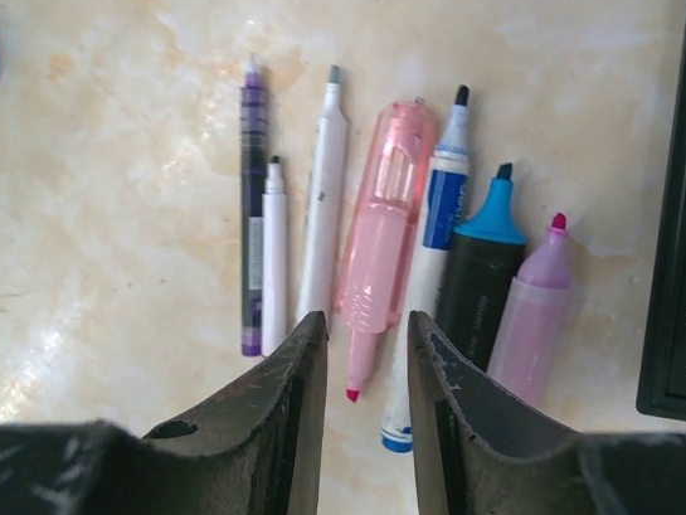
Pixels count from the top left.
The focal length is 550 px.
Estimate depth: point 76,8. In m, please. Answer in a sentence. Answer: Along the camera's viewing axis, point 76,8 is 0.251 metres out.
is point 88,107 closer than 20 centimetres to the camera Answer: no
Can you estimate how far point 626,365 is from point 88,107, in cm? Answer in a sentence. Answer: The real-world distance between point 88,107 and point 626,365 is approximately 25.2 centimetres.
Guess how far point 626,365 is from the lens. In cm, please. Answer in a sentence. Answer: The estimated depth of point 626,365 from the camera is 19.1 centimetres.
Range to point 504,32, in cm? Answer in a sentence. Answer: Point 504,32 is at a depth of 19.2 centimetres.
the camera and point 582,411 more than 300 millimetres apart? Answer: no
